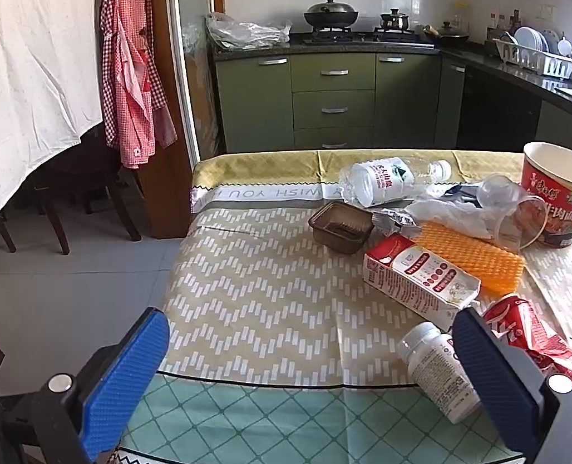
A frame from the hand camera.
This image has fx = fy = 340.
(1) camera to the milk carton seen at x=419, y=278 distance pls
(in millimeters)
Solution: 307 mm
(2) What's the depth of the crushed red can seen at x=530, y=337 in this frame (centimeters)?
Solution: 21 cm
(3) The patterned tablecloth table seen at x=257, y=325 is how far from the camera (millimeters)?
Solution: 323 mm
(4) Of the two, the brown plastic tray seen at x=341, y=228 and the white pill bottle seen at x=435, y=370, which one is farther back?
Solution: the brown plastic tray
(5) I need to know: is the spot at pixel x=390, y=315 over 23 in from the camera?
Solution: no
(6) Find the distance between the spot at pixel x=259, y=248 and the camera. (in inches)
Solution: 16 in
